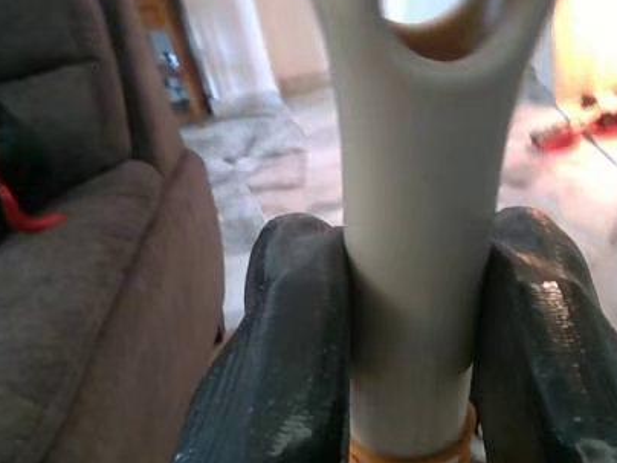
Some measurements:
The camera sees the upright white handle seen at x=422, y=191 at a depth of 7.1 cm.
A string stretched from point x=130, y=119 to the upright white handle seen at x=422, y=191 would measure 104.2 cm.
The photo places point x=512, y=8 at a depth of 6.1 cm.
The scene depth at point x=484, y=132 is 6.8 cm.
